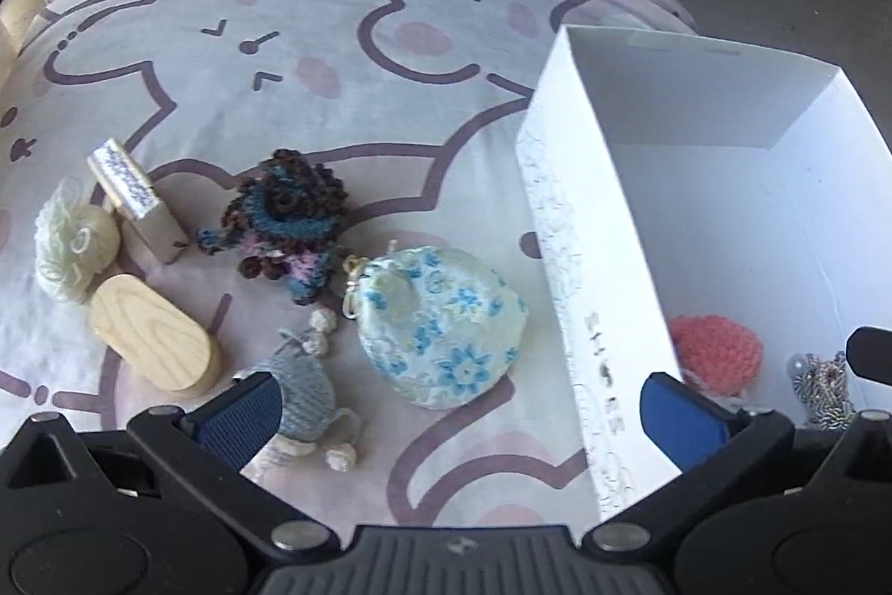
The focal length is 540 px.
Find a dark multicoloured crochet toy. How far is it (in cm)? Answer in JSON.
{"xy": [291, 215], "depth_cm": 29.2}
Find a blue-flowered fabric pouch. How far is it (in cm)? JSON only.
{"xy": [444, 328], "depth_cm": 29.5}
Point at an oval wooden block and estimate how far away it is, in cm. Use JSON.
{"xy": [156, 339], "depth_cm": 27.1}
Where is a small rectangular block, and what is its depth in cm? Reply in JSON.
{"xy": [138, 201], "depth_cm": 27.5}
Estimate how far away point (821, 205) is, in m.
0.389
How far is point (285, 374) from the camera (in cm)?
25.3
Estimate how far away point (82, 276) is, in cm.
27.4
